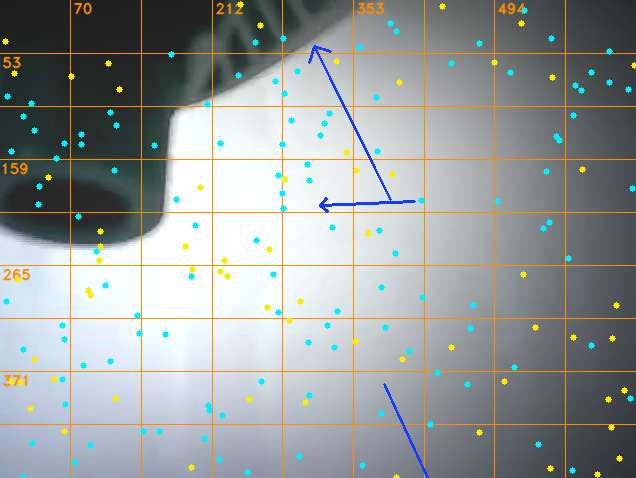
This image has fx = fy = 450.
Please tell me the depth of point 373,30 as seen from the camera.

7.4 inches

